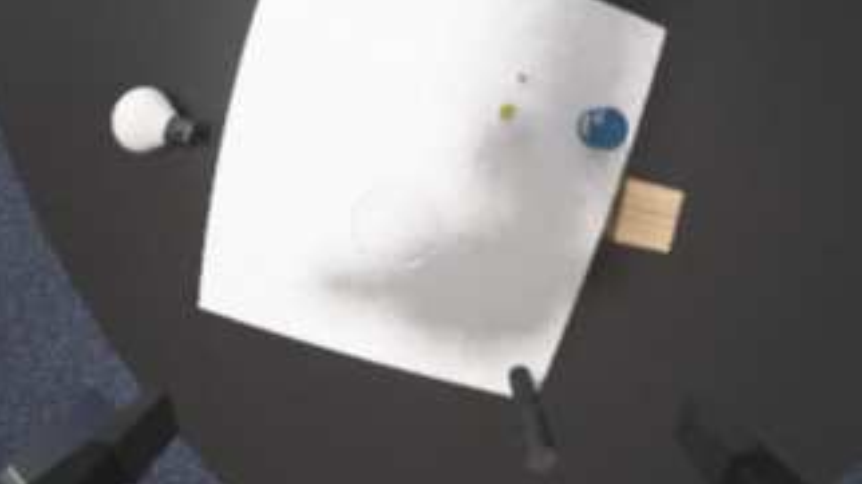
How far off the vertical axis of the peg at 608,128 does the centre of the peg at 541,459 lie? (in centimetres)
13.1
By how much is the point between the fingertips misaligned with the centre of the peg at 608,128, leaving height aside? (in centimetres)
9.4
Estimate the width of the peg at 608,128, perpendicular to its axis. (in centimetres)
1.9
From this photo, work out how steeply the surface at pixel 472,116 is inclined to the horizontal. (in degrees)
0
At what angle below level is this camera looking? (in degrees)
76
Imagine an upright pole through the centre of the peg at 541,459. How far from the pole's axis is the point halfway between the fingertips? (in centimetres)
8.1
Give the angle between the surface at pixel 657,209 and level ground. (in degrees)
0
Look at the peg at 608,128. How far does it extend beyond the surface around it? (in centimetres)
1.8
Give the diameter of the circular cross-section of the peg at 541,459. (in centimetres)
1.3
